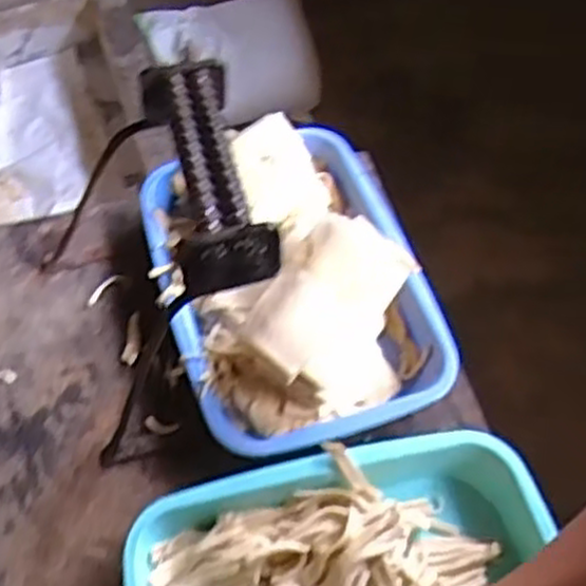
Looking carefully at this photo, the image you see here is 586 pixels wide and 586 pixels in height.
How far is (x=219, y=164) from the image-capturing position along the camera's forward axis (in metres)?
0.54

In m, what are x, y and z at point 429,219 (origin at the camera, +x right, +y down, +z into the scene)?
(0.312, -0.179, 1.879)

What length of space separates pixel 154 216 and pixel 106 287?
0.08m

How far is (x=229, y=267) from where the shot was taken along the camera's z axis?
510 millimetres

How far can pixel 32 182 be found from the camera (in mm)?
1859

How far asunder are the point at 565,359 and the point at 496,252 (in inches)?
11.33

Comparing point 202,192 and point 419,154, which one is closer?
point 202,192

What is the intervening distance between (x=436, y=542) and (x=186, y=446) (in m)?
0.21

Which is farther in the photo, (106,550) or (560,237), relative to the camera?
(560,237)

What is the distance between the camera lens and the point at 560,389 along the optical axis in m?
1.96

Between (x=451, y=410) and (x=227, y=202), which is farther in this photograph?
(x=451, y=410)

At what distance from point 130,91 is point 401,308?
1.24 meters

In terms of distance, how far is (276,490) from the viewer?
649 millimetres

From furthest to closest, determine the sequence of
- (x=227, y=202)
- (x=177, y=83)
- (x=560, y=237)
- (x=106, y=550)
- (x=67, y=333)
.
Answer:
(x=560, y=237)
(x=67, y=333)
(x=106, y=550)
(x=177, y=83)
(x=227, y=202)

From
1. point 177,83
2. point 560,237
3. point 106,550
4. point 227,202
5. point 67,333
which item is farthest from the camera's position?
point 560,237

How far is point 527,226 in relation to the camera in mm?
1933

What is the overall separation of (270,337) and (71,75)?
1.69m

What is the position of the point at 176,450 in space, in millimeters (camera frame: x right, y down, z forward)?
(-101, 130, 691)

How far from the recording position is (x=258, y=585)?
629 mm

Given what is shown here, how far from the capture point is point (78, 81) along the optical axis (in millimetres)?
2105

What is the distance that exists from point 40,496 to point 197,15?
1655mm

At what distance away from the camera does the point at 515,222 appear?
76.13 inches

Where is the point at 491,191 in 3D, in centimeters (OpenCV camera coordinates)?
(47.7, -25.4, 196.9)
